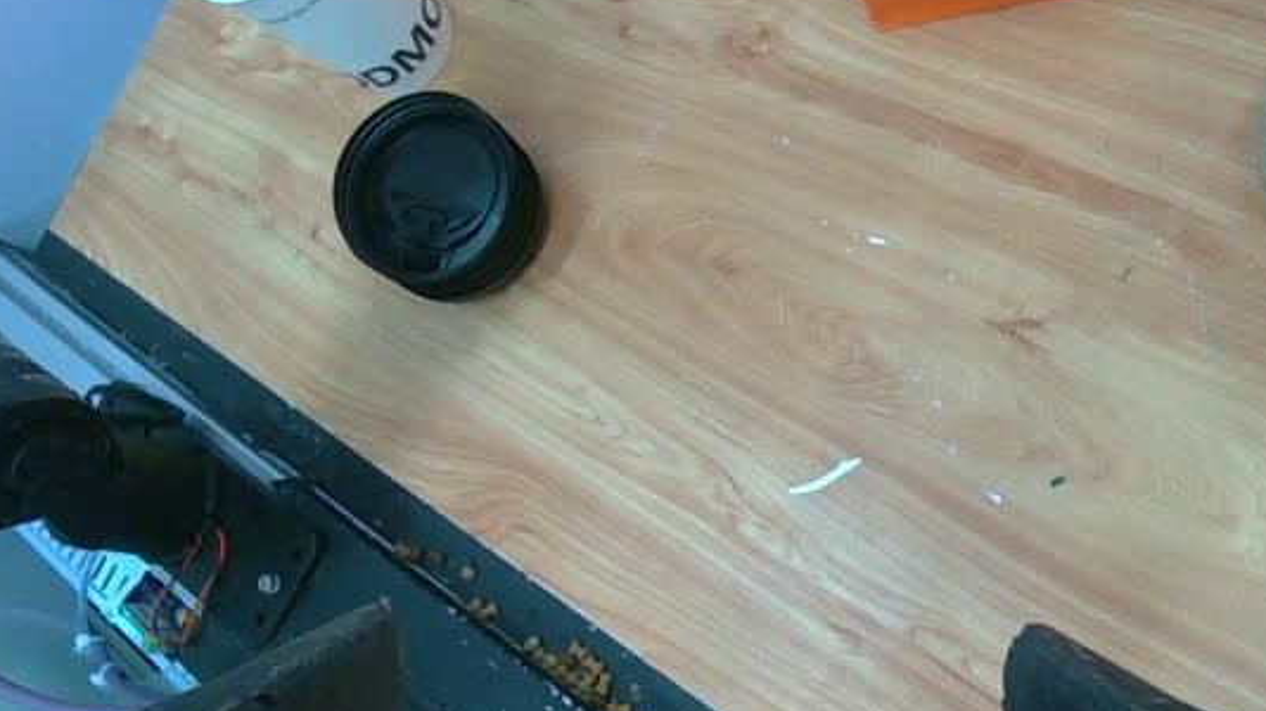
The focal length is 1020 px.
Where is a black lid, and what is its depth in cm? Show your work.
Location: (435, 181)
Edge pixels: (351, 138), (530, 258)
Span in the image = sqrt((530 - 351)**2 + (258 - 138)**2) = 216 px
Real span ~ 10.3 cm
Depth = focal length * real span / span in the image = 1020 * 10.3 / 216 = 48.6 cm
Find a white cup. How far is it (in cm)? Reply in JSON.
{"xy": [349, 3], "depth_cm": 49.1}
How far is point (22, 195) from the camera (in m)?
0.704
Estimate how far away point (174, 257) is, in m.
0.611
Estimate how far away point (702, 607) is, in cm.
44.8
